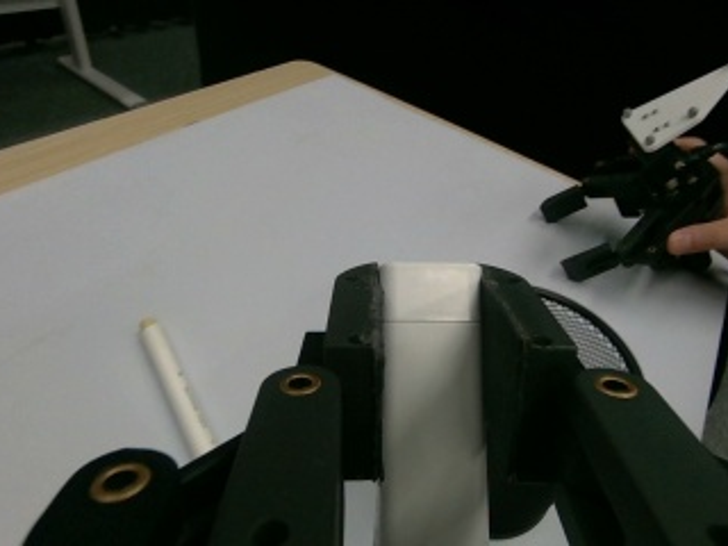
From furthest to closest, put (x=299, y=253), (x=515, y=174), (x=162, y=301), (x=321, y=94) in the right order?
(x=321, y=94) → (x=515, y=174) → (x=299, y=253) → (x=162, y=301)

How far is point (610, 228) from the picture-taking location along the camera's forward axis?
1.532 ft

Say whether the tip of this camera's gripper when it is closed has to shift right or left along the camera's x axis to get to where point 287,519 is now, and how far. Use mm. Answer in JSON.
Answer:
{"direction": "left", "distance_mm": 22}

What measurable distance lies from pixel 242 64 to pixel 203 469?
1652 mm

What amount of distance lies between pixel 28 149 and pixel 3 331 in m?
0.24

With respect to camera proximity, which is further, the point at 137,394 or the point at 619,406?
the point at 137,394

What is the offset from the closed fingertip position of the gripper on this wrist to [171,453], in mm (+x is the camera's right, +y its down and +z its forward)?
(-114, 86, 147)

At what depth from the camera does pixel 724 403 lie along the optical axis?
121.2 centimetres

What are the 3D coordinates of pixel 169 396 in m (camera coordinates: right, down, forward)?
(-0.107, 0.068, 0.276)

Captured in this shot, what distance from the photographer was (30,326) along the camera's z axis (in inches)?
12.08

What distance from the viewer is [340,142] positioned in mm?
516

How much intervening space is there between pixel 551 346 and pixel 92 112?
2.05 m

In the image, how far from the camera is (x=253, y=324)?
0.33m

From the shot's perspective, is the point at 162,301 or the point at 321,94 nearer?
the point at 162,301

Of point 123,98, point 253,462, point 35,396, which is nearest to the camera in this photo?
point 253,462

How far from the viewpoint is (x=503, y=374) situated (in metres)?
0.08

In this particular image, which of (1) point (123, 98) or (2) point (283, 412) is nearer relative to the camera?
(2) point (283, 412)

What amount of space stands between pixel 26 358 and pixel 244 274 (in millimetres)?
138

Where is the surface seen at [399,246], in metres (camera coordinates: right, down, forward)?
(0.029, -0.022, 0.407)

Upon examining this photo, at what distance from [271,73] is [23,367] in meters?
0.48

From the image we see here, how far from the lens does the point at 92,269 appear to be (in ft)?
1.14

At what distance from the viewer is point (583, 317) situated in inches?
9.29

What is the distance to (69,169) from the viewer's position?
0.42m

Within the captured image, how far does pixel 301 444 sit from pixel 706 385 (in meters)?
0.38

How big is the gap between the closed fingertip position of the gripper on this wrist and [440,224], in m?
0.33

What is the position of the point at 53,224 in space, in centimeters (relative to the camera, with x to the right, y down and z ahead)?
(-23.0, -3.6, 37.4)

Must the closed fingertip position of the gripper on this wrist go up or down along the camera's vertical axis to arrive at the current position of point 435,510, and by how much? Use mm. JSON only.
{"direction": "down", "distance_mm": 36}
